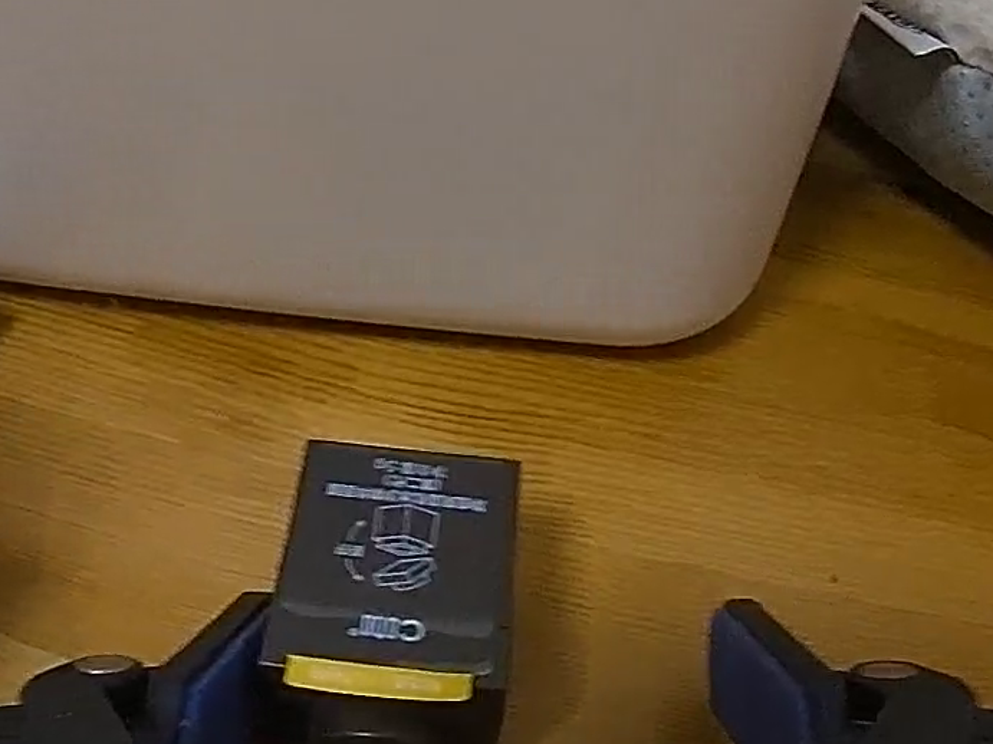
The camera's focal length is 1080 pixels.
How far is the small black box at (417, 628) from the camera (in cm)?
12.6
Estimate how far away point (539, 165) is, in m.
0.175
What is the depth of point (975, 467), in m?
0.207
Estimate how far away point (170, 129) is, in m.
0.172
